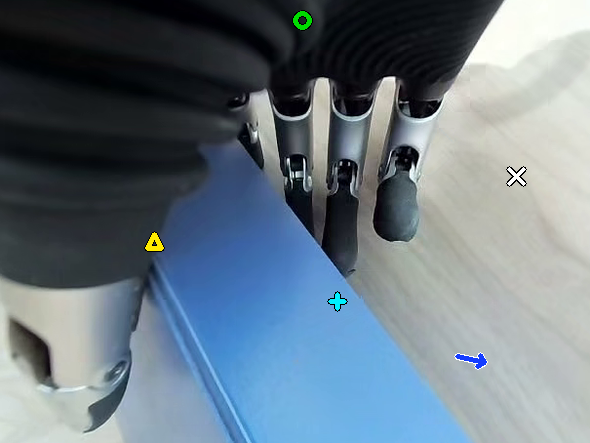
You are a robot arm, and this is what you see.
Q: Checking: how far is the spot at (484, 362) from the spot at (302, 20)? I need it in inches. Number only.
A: 6.5
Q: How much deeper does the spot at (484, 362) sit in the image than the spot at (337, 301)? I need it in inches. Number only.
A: 2.6
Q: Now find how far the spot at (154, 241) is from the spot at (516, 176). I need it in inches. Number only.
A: 6.1
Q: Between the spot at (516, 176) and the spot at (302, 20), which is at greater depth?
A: spot at (516, 176)
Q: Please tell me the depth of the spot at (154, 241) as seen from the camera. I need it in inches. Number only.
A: 2.4
